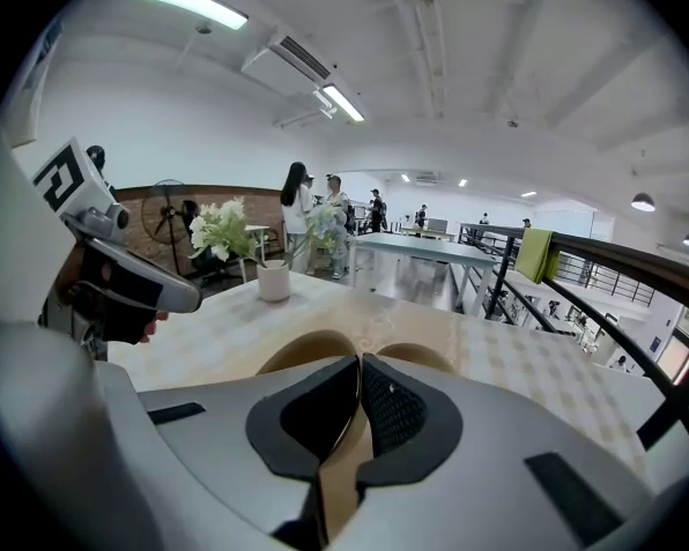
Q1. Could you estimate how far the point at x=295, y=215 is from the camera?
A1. approx. 1.93 meters

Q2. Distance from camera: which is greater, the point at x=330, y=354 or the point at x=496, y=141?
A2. the point at x=496, y=141

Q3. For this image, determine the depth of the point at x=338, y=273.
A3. approx. 2.71 meters

